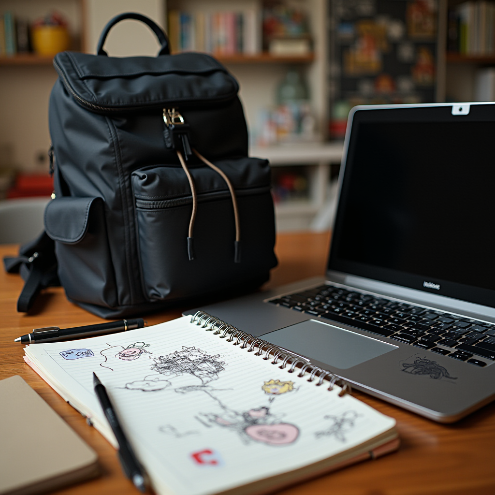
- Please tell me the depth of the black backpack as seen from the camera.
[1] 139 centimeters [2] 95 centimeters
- [2]
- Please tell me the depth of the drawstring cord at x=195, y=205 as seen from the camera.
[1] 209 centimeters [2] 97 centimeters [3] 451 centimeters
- [2]
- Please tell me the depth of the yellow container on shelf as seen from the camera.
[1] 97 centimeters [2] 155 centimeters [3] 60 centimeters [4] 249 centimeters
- [4]
